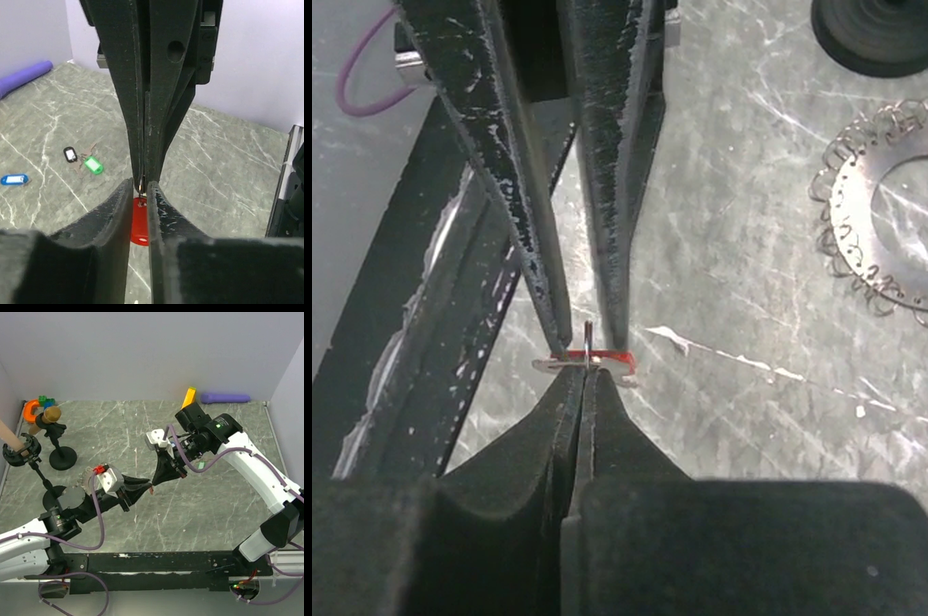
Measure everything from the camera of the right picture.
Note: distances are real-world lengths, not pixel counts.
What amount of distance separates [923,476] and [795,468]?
0.081 metres

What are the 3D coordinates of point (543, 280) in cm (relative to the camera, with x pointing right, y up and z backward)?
(-1.7, 0.6, -13.2)

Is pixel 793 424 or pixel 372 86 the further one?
pixel 372 86

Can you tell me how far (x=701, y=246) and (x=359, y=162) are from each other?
0.281 meters

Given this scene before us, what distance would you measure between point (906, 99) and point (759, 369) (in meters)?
0.228

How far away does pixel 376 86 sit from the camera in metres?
0.483

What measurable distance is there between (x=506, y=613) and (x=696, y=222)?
0.397 m

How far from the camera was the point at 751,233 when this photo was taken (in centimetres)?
42.9

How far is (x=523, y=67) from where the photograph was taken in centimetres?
16.0

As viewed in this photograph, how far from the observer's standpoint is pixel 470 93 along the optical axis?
0.382ft

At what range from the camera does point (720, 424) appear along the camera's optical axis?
403 mm

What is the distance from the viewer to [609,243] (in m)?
0.128

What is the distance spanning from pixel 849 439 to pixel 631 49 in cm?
34.4

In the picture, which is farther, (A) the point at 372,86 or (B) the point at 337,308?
(A) the point at 372,86

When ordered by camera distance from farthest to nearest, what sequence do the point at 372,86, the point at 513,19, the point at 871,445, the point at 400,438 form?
the point at 372,86
the point at 400,438
the point at 871,445
the point at 513,19

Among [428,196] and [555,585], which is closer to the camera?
[555,585]

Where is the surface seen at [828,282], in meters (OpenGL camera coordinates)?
(0.145, 0.018, -0.416)

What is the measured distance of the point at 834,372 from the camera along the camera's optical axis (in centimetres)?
40.3

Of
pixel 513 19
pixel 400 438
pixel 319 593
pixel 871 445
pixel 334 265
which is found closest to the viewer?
pixel 319 593

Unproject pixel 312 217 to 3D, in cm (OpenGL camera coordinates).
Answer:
(-24.5, 7.2, -46.3)

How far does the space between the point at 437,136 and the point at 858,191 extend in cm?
32.2

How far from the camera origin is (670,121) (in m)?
0.455

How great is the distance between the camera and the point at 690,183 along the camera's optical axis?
443 mm
